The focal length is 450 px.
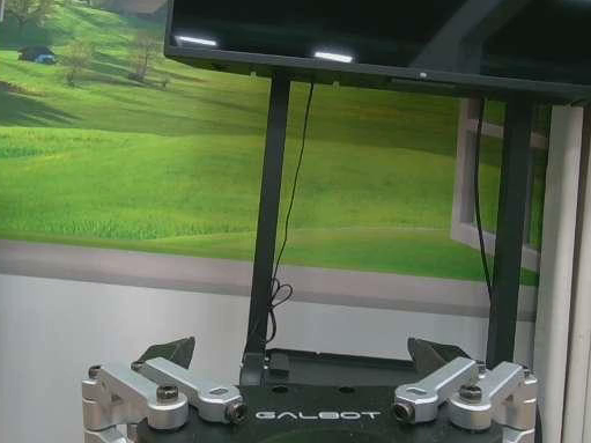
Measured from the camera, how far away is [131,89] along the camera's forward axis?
3.638ft

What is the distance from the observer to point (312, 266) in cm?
108.0

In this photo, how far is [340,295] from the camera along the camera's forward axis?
1.076 metres

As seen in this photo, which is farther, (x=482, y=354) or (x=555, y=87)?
(x=482, y=354)

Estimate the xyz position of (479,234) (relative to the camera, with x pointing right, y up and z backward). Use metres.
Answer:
(0.423, -0.030, -1.057)

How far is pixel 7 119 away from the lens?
1103 millimetres

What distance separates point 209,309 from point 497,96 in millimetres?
775

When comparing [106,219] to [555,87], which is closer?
[555,87]

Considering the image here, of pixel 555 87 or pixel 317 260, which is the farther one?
pixel 317 260

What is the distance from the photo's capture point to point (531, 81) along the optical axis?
86.4cm

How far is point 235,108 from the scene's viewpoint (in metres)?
1.106

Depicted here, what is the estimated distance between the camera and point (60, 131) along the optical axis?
1102mm

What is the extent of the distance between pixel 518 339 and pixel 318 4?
86.1cm

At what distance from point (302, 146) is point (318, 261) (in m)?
0.279

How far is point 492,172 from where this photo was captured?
1093 mm

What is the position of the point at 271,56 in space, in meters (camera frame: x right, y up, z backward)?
(-0.046, 0.305, -0.849)

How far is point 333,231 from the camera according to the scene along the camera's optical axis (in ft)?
3.561

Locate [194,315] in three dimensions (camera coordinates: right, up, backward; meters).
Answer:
(-0.242, -0.226, -1.074)

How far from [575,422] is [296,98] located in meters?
0.921

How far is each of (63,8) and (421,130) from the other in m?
0.930

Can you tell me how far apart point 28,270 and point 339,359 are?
30.65 inches
